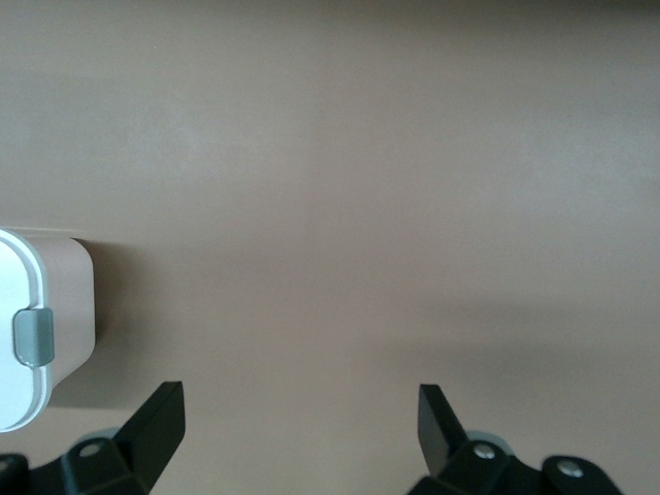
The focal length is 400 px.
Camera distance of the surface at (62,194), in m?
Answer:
0.571 metres.
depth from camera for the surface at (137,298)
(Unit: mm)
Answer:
Approximately 588 millimetres.
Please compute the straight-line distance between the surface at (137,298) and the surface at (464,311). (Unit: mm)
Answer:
It's about 482 millimetres.
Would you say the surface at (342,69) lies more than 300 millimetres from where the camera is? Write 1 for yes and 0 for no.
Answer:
1
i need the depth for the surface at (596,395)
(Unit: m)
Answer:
The camera is 0.593 metres from the surface at (596,395).
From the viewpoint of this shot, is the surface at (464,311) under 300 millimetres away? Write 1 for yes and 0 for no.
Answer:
0
